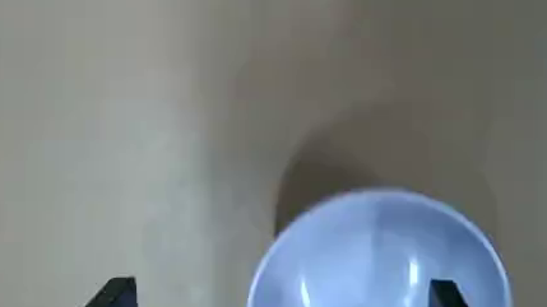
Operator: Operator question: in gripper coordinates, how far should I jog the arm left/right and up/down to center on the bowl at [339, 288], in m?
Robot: Right by 0.022 metres / down by 0.055 metres
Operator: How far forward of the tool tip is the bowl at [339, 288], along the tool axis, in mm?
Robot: 114 millimetres
